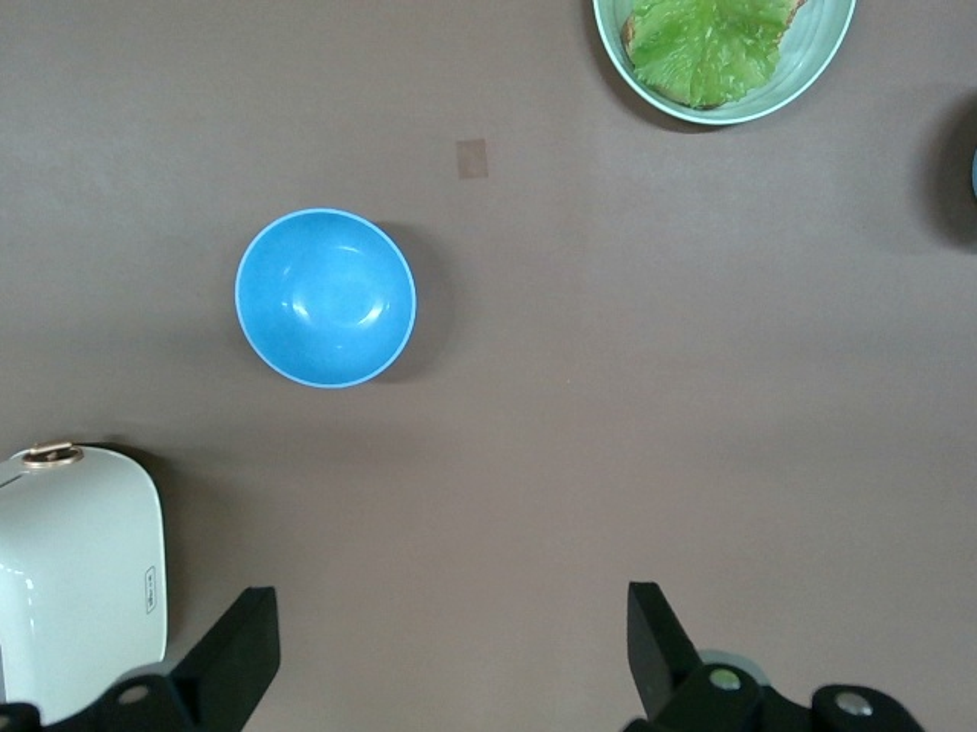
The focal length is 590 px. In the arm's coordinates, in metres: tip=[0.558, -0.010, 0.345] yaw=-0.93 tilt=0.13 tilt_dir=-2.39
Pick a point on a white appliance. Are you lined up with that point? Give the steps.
White appliance: pixel (77, 580)
Spot straight below the gripper: (474, 354)
Offset right in the picture ≈ -0.284 m
Offset up in the picture ≈ -0.131 m
Picture right, in the arm's axes = (cos(yaw), sin(yaw)) = (cos(-0.93), sin(-0.93)) = (0.598, -0.802)
Picture up, in the arm's axes = (-sin(yaw), cos(yaw)) = (0.802, 0.598)
Move = offset right × picture right + offset up × picture up = -0.284 × (0.598, -0.802) + (-0.131) × (0.802, 0.598) = (-0.275, 0.149) m
Target = tip + move = (0.558, -0.010) + (-0.275, 0.149) = (0.283, 0.139) m
Distance to move = √((-0.275)² + 0.149²) = 0.313 m
Lined up (within 0.02 m)? 0.313 ≥ 0.02, so no
